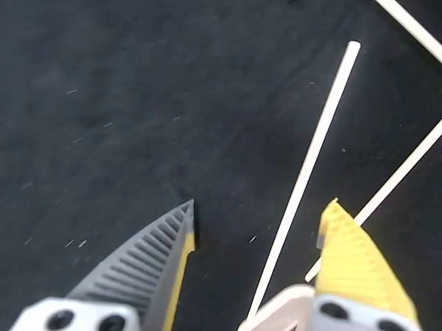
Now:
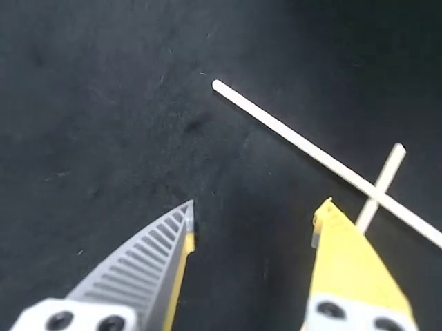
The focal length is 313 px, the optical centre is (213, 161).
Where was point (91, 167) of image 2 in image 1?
[188, 39]
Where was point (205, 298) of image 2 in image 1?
[281, 169]
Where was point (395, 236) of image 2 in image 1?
out of view
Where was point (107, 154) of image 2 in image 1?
[202, 26]
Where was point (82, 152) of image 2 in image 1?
[180, 23]
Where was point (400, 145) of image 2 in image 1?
out of view
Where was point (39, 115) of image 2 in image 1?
out of view
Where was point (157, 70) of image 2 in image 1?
out of view
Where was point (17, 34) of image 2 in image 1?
out of view
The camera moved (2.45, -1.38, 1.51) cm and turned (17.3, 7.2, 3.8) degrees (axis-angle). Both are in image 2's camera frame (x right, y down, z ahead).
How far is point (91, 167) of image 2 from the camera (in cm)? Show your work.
Same point in image 1: (188, 39)
Lens distortion: small
Corrected for the turn = (188, 39) rotated by (-17.3, -7.2, -3.8) degrees = (146, 141)
Parallax in x = 146 - 91 = 55 px
Pixels from centre = 146 - 213 = -67 px
Depth = (focal length * move right - pixels from centre * move ahead) / parallax = (313 * 2.45 - (-67) * 1.51) / 55 = (766.85 - (-101.17)) / 55 = 868.02 / 55 = 15.8 cm
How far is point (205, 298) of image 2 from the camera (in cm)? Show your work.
Same point in image 1: (281, 169)
Lens distortion: small
Corrected for the turn = (281, 169) rotated by (-17.3, -7.2, -3.8) degrees = (247, 263)
Parallax in x = 247 - 205 = 42 px
Pixels from centre = 247 - 213 = 34 px
Depth = (focal length * move right - pixels from centre * move ahead) / parallax = (313 * 2.45 - 34 * 1.51) / 42 = (766.85 - 51.34) / 42 = 715.51 / 42 = 17.0 cm
